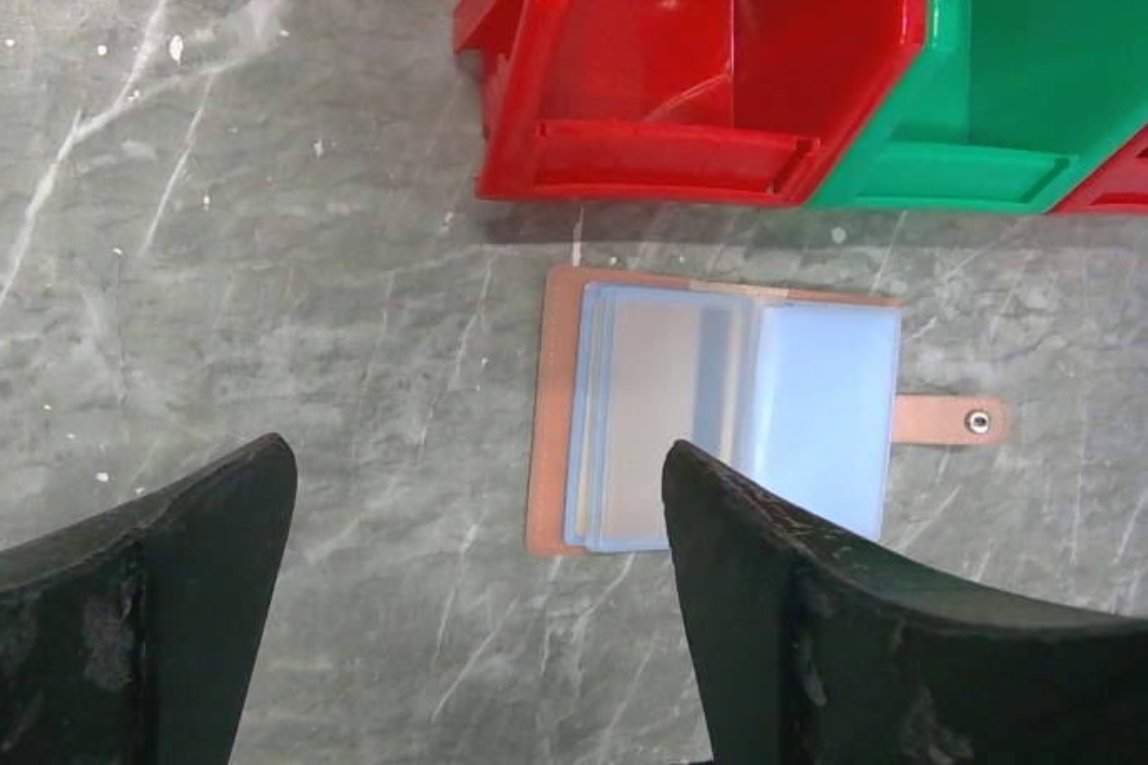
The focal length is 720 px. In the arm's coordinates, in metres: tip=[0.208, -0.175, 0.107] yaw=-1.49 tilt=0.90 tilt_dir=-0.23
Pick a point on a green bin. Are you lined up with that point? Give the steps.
Green bin: at (1060, 55)
Spot straight below the gripper: (380, 406)
Offset right in the picture ≈ 0.246 m
Offset up in the picture ≈ 0.132 m
Picture right, in the arm's axes = (cos(yaw), sin(yaw)) = (cos(-1.49), sin(-1.49)) = (0.081, -0.997)
Picture up, in the arm's axes = (-sin(yaw), cos(yaw)) = (0.997, 0.081)
Move = offset right × picture right + offset up × picture up = 0.246 × (0.081, -0.997) + 0.132 × (0.997, 0.081) = (0.152, -0.235) m
Target = tip + move = (0.208, -0.175) + (0.152, -0.235) = (0.360, -0.410) m
Distance to move = √(0.152² + (-0.235)²) = 0.280 m
Lined up (within 0.02 m)? 0.280 ≥ 0.02, so no
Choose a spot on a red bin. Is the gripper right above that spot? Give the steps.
Red bin: at (690, 79)
Spot straight below the gripper: (380, 406)
Offset right in the picture ≈ 0.113 m
Offset up in the picture ≈ 0.119 m
Picture right, in the arm's axes = (cos(yaw), sin(yaw)) = (cos(-1.49), sin(-1.49)) = (0.081, -0.997)
Picture up, in the arm's axes = (-sin(yaw), cos(yaw)) = (0.997, 0.081)
Move = offset right × picture right + offset up × picture up = 0.113 × (0.081, -0.997) + 0.119 × (0.997, 0.081) = (0.128, -0.103) m
Target = tip + move = (0.208, -0.175) + (0.128, -0.103) = (0.336, -0.278) m
Distance to move = √(0.128² + (-0.103)²) = 0.164 m
Lined up (within 0.02 m)? 0.164 ≥ 0.02, so no
